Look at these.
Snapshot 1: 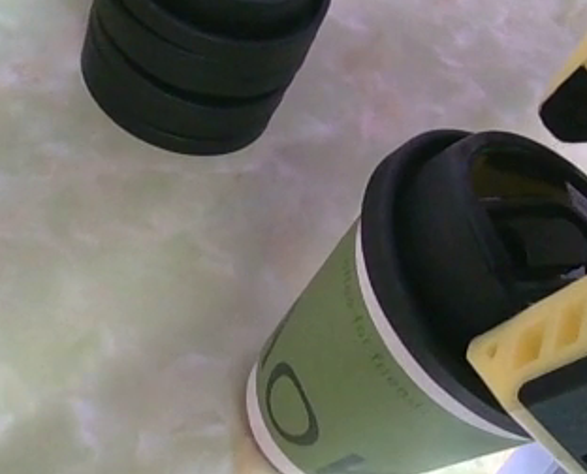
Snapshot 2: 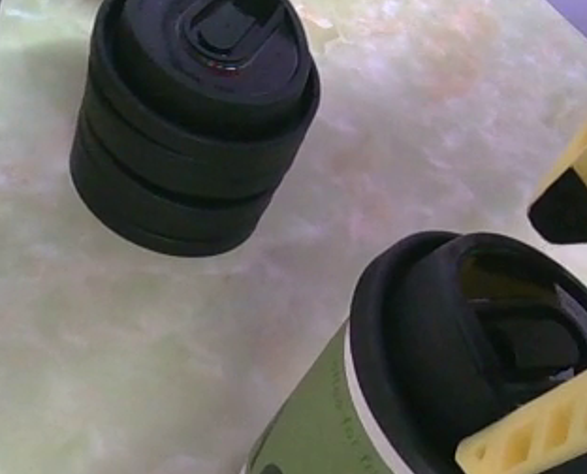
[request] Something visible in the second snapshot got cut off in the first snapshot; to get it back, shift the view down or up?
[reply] Up.
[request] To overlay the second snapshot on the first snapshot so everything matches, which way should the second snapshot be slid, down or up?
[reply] Up.
